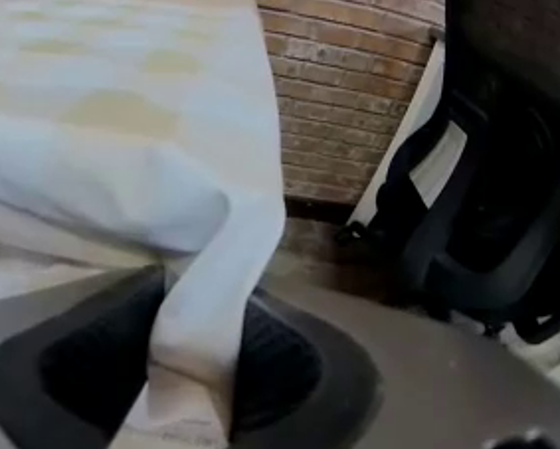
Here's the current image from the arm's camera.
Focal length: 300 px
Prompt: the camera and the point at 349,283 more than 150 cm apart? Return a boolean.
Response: false

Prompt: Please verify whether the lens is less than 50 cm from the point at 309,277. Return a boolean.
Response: false

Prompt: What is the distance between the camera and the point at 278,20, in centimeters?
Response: 65.2

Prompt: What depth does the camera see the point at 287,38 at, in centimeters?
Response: 69.3

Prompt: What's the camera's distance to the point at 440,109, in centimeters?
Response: 65.0

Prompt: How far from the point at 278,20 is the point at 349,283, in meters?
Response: 0.863

